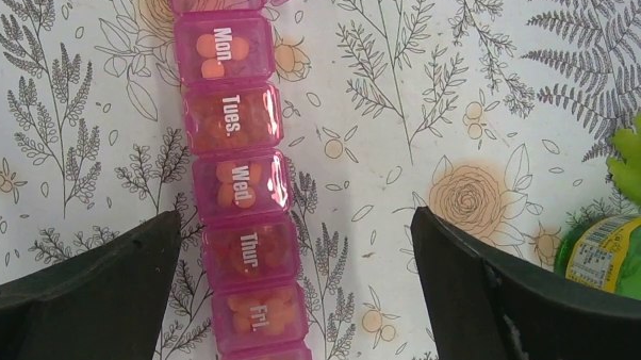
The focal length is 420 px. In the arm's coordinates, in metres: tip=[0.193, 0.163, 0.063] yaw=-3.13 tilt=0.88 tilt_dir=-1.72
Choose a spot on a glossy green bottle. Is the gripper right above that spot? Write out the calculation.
Glossy green bottle: pixel (598, 254)
Going straight down, the gripper lands at: (285, 212)
Error right in the image: about 0.149 m
Error up in the image: about -0.023 m
Image right, in the arm's axes = (cos(yaw), sin(yaw)) = (cos(-3.13), sin(-3.13)) = (-1.000, -0.012)
Image up, in the arm's axes = (-sin(yaw), cos(yaw)) = (0.012, -1.000)
Move = error right * image right + error up * image up = 0.149 * (-1.000, -0.012) + (-0.023) * (0.012, -1.000) = (-0.149, 0.021) m
Goal = tip + move = (0.193, 0.163) + (-0.149, 0.021) = (0.044, 0.184) m
Length of the move = sqrt((-0.149)^2 + 0.021^2) = 0.150 m
Lined up (within 0.02 m)? 0.150 >= 0.02, so no
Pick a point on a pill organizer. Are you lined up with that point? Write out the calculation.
Pill organizer: pixel (243, 184)
Going straight down, the gripper lands at: (285, 212)
Error right in the image: about -0.018 m
Error up in the image: about 0.011 m
Image right, in the arm's axes = (cos(yaw), sin(yaw)) = (cos(-3.13), sin(-3.13)) = (-1.000, -0.012)
Image up, in the arm's axes = (-sin(yaw), cos(yaw)) = (0.012, -1.000)
Move = error right * image right + error up * image up = -0.018 * (-1.000, -0.012) + 0.011 * (0.012, -1.000) = (0.018, -0.011) m
Goal = tip + move = (0.193, 0.163) + (0.018, -0.011) = (0.211, 0.152) m
Length of the move = sqrt(0.018^2 + (-0.011)^2) = 0.021 m
Lined up (within 0.02 m)? 0.021 >= 0.02, so no
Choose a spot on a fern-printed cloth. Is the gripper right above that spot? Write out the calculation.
Fern-printed cloth: pixel (439, 46)
Going straight down, the gripper lands at: (285, 212)
Error right in the image: about 0.081 m
Error up in the image: about 0.079 m
Image right, in the arm's axes = (cos(yaw), sin(yaw)) = (cos(-3.13), sin(-3.13)) = (-1.000, -0.012)
Image up, in the arm's axes = (-sin(yaw), cos(yaw)) = (0.012, -1.000)
Move = error right * image right + error up * image up = 0.081 * (-1.000, -0.012) + 0.079 * (0.012, -1.000) = (-0.080, -0.080) m
Goal = tip + move = (0.193, 0.163) + (-0.080, -0.080) = (0.113, 0.083) m
Length of the move = sqrt((-0.080)^2 + (-0.080)^2) = 0.113 m
Lined up (within 0.02 m)? 0.113 >= 0.02, so no
